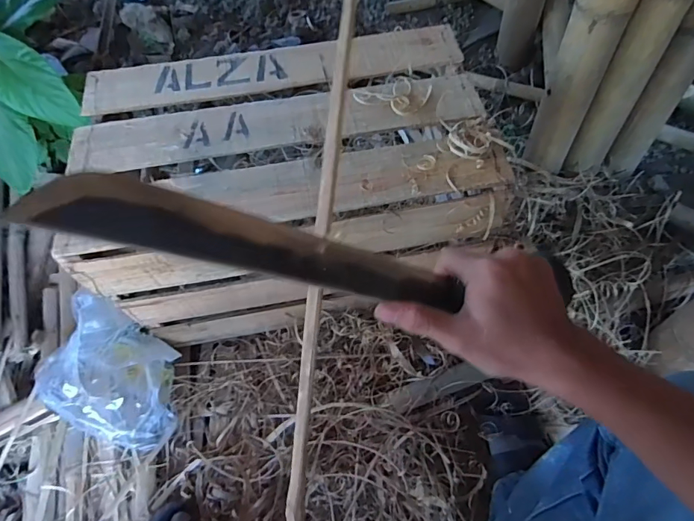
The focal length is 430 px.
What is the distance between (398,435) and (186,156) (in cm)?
52.2

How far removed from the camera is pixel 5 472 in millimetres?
752

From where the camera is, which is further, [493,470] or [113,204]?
[493,470]

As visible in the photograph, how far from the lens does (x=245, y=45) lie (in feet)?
4.341

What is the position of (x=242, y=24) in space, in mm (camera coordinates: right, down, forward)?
(-326, -734, 1346)

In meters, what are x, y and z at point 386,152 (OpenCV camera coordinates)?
(0.053, -0.146, 0.587)

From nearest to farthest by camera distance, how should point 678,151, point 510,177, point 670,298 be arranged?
point 510,177
point 670,298
point 678,151

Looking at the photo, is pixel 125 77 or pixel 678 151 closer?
pixel 125 77

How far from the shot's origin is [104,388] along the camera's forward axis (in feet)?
2.264

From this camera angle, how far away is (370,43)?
701 millimetres

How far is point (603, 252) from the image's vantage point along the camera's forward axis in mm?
800

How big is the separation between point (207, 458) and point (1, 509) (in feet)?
1.260

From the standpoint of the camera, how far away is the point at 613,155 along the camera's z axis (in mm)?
911

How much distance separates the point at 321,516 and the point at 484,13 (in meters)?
1.343

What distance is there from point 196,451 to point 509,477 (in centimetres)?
50.4

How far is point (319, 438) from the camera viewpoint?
2.263 feet

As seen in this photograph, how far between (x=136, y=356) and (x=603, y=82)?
932mm

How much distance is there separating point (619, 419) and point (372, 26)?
133.7 cm

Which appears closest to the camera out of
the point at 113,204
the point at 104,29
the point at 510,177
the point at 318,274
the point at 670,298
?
the point at 113,204

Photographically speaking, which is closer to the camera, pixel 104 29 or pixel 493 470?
pixel 493 470

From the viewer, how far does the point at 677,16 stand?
65.3cm

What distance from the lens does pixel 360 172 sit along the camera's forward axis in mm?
572

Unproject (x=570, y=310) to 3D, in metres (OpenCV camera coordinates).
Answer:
(0.376, 0.083, 0.728)
